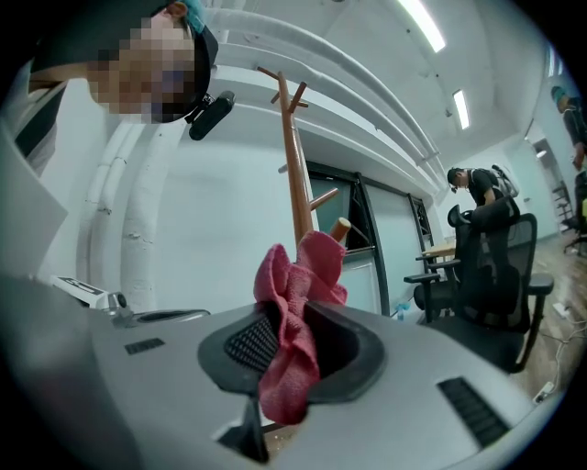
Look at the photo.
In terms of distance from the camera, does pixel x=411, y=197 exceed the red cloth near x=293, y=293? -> Yes
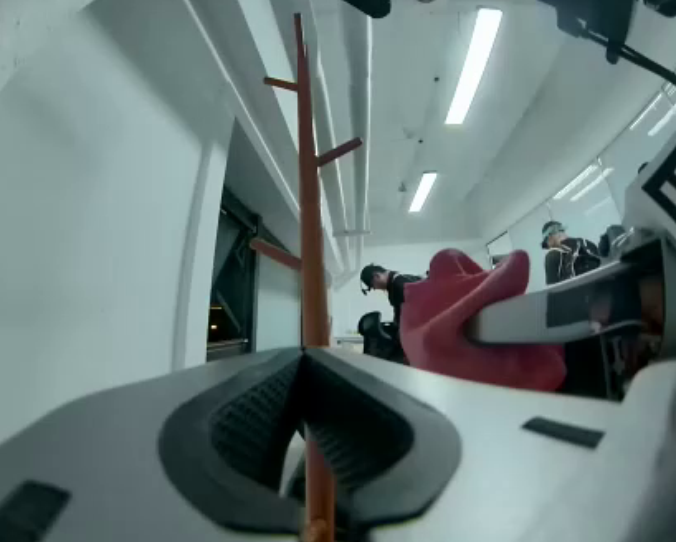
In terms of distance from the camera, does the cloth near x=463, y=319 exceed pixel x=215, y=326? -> No
